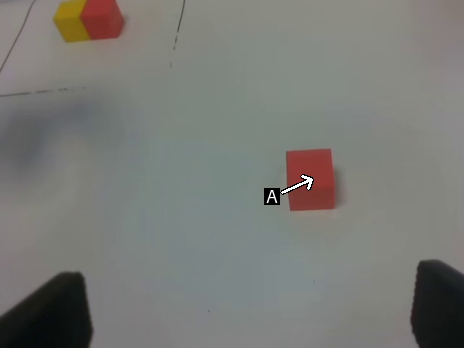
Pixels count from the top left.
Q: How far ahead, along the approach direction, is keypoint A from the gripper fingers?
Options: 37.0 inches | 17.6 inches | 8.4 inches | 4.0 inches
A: 8.4 inches
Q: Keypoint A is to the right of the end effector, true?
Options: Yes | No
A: Yes
